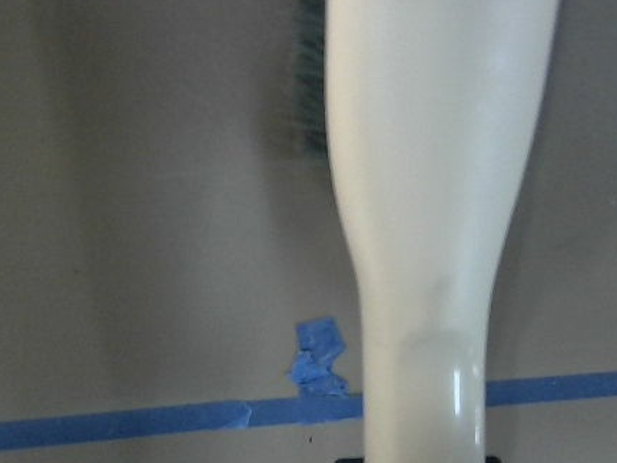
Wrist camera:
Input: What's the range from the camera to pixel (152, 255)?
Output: 173 mm
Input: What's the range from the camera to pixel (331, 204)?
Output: 171 mm
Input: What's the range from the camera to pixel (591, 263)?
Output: 184 mm
